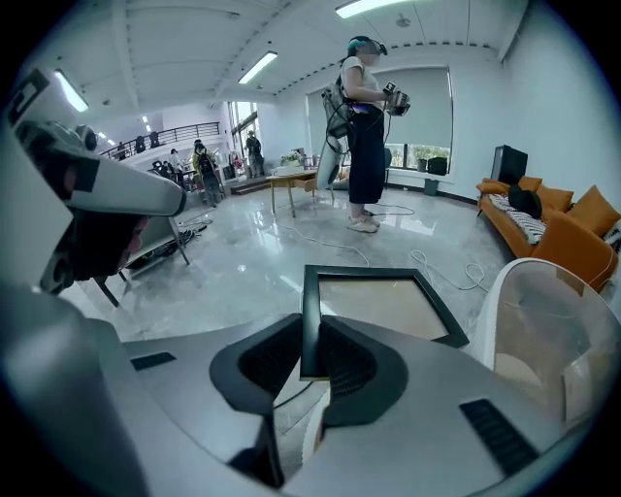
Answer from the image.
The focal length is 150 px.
> Answer this for the image: the floor at (243, 261) closer to the camera than the point at (392, 144)?
Yes.
> What's the depth of the point at (309, 166) in this frame, in m? Tell me briefly.
About 3.86 metres from the camera.
> what is distance of the point at (264, 127) to the camera
[m] Tell me briefly.
4.25 metres from the camera.
> What depth does the camera see the point at (310, 249) at, in m? Tell me briefly.
Approximately 1.02 metres.
> The point at (203, 260) and the point at (344, 210): how much farther off is the second one, in m? Tell me briefly.
Just about 0.67 metres.
> From this vantage point, how far off is the point at (258, 290), in m? Tell me briefly.
0.73 metres or so.
> The floor at (243, 261) and the point at (264, 127): distance, in m? Tell me briefly.
Somewhere around 5.45 metres.
> need distance the point at (203, 260) to the point at (309, 166)
[m] Tell me briefly.
Roughly 3.73 metres in a straight line.
